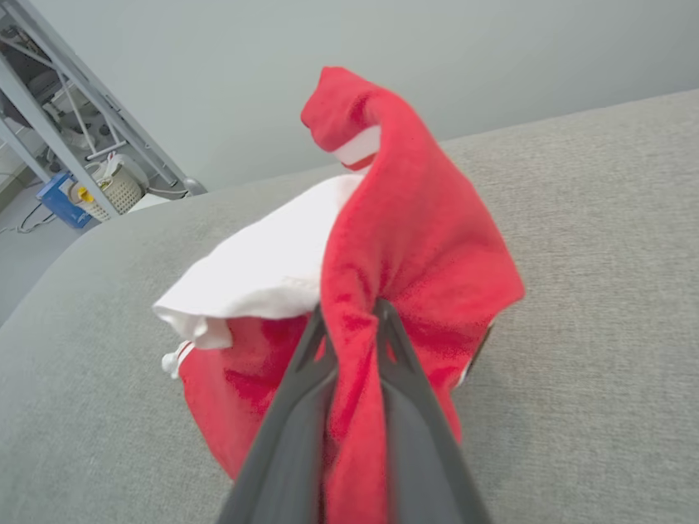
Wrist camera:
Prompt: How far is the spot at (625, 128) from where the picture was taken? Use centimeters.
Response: Somewhere near 27.9 centimeters.

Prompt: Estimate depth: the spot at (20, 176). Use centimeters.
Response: It's 239.6 centimeters away.

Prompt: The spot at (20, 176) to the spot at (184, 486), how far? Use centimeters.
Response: Just about 295.2 centimeters.

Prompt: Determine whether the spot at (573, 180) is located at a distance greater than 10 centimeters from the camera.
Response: yes

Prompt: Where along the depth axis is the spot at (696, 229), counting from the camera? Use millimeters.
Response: Around 209 millimeters.

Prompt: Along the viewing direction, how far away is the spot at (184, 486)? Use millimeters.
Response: I'd estimate 235 millimeters.

